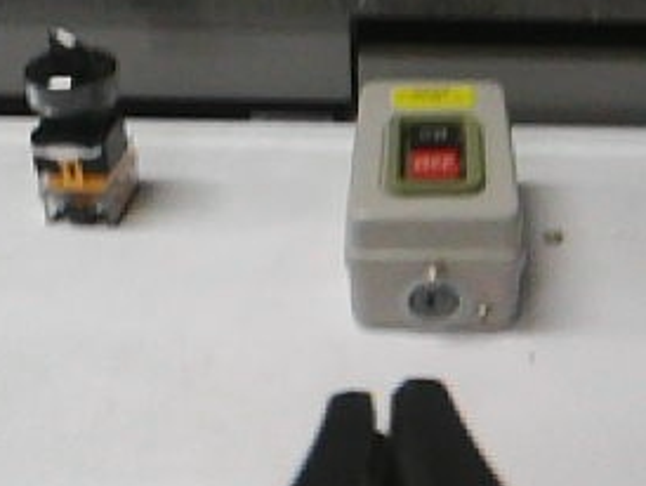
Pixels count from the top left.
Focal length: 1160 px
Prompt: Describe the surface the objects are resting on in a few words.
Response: A plain white tabletop

Prompt: I'm checking: the point at [20, 442] further than 0.6m from the camera? Answer yes or no.
Response: no

Prompt: In this photo, does the point at [142, 277] lie less than 0.7m from the point the shot was taken from? Answer yes or no.
Response: yes

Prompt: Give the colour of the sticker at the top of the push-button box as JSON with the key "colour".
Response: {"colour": "yellow"}

Prompt: Estimate the camera's range to the black-capped switch @ [81, 128].
Response: 0.437m

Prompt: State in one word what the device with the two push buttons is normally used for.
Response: Switching

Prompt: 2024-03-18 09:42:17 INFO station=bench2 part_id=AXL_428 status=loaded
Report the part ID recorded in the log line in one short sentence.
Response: The part ID in the log line is AXL_428.

Prompt: So which is further, the point at [642, 482] or the point at [86, 317]?
Response: the point at [86, 317]

